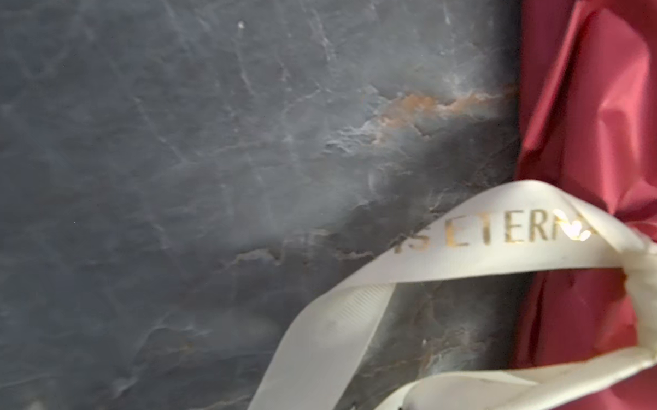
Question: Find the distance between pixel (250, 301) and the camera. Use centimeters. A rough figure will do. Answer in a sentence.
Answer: Pixel (250, 301) lies at roughly 11 centimeters from the camera.

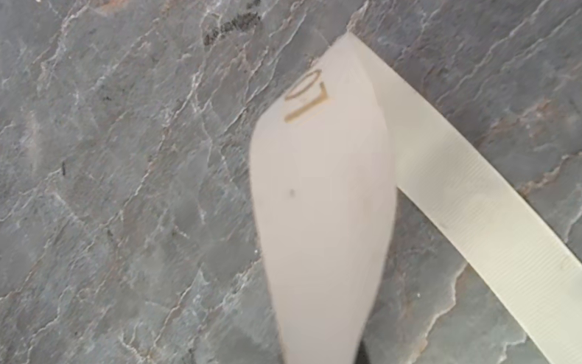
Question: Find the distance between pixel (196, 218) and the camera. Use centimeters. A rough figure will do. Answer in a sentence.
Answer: Pixel (196, 218) lies at roughly 20 centimeters from the camera.

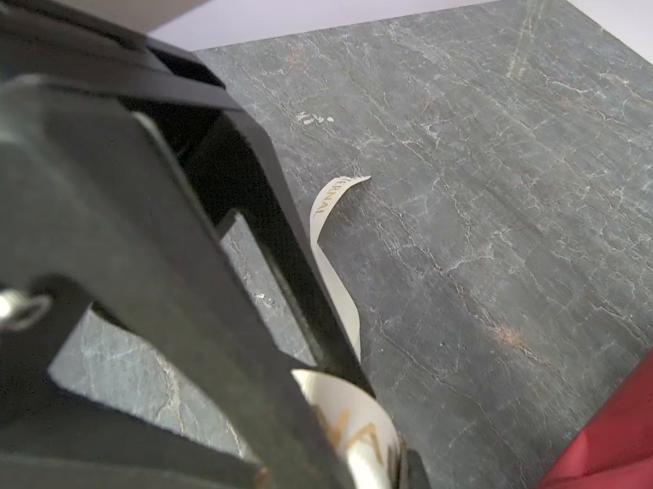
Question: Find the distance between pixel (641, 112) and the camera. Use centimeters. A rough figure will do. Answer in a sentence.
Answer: Pixel (641, 112) lies at roughly 37 centimeters from the camera.

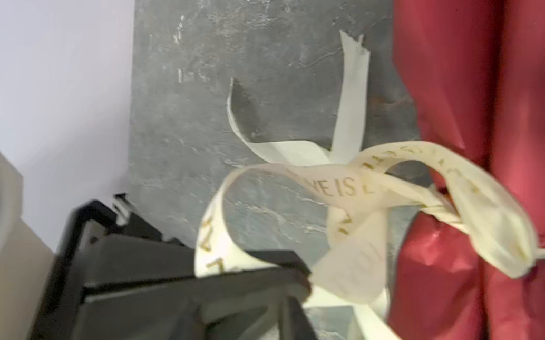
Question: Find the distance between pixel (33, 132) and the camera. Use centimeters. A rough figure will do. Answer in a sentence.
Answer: Pixel (33, 132) lies at roughly 54 centimeters from the camera.

